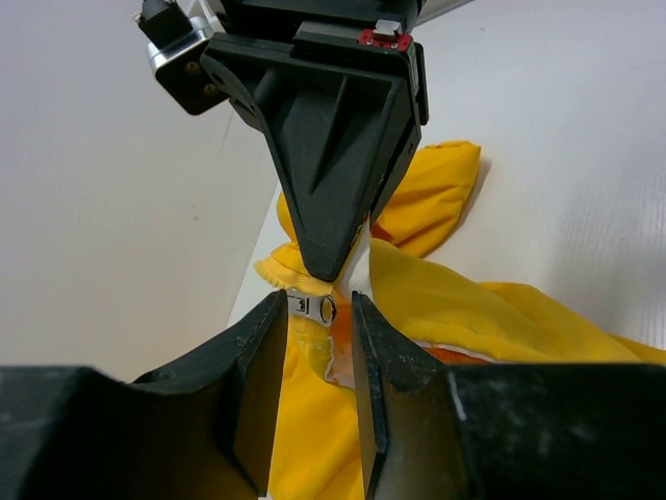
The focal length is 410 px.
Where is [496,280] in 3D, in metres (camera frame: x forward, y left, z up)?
(0.429, -0.169, -0.031)

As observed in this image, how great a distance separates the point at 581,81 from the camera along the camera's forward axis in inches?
17.78

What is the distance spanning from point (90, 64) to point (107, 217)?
0.760ft

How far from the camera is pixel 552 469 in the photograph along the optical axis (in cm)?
3.0

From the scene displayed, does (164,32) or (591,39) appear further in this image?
(591,39)

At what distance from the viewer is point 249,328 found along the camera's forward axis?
0.11m

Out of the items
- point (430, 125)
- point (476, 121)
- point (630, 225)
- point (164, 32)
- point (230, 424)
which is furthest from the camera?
point (430, 125)

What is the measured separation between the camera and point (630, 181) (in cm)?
37.7

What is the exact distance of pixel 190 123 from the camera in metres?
0.72

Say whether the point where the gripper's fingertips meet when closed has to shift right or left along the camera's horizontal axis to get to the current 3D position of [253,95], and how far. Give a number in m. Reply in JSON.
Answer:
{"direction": "left", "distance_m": 0.030}

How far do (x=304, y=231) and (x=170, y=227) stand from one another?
60.8 centimetres

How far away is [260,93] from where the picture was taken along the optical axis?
174 mm

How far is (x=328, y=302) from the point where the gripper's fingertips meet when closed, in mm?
6

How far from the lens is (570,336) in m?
0.24

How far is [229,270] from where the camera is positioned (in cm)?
77.5

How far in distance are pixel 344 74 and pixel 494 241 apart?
342mm

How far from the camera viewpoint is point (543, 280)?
0.40m

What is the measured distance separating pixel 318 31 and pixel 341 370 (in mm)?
134

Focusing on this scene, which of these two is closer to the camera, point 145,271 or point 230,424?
point 230,424

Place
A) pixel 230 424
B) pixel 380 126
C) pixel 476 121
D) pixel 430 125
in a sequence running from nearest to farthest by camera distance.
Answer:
pixel 230 424 → pixel 380 126 → pixel 476 121 → pixel 430 125

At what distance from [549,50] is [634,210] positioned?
0.25m

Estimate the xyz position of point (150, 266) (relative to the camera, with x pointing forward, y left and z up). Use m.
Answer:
(0.678, 0.312, -0.026)

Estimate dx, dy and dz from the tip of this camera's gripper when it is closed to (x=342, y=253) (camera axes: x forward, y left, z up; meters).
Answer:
(0.005, -0.009, 0.017)

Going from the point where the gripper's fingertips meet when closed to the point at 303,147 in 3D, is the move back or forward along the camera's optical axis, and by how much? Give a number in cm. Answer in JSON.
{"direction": "forward", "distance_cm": 2.0}

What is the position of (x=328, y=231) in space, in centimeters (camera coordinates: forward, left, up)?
(15.6, 0.3, 0.7)

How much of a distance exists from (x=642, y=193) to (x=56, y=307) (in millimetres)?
736

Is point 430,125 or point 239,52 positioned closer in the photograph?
point 239,52
